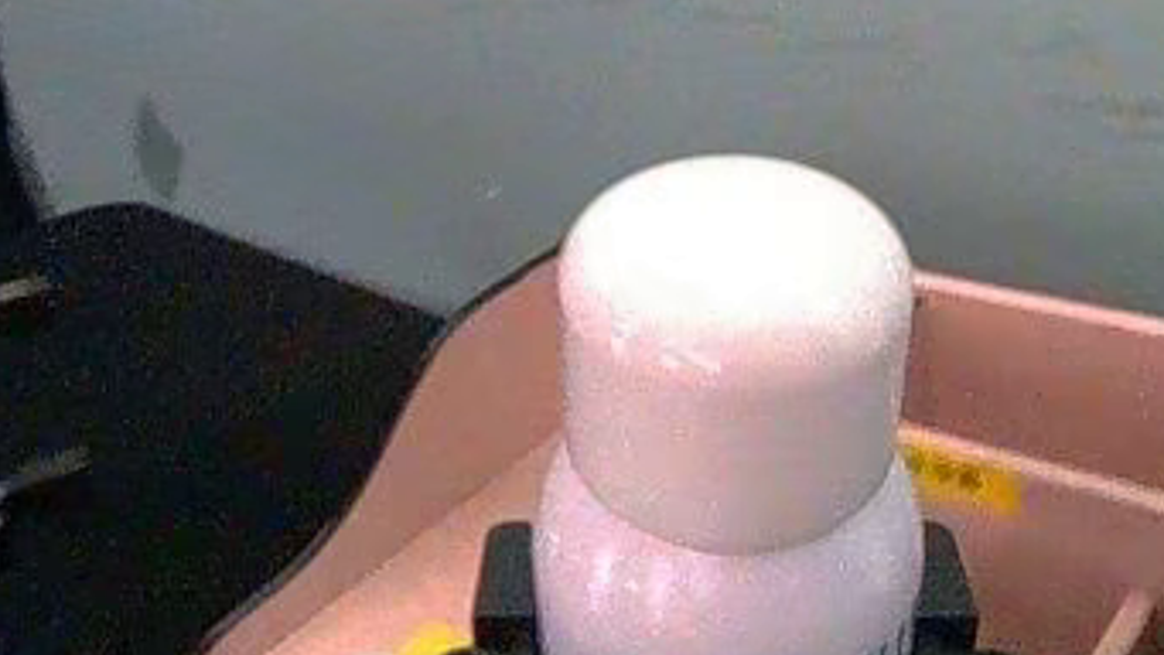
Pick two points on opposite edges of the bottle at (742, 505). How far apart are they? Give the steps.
Actual span ≈ 3.8 cm
Edge pixels: (537, 514), (912, 499)
Span in pixels = √((912 - 537)² + (514 - 499)²) = 375 px
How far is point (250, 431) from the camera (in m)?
0.61
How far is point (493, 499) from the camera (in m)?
0.39
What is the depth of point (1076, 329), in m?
0.34
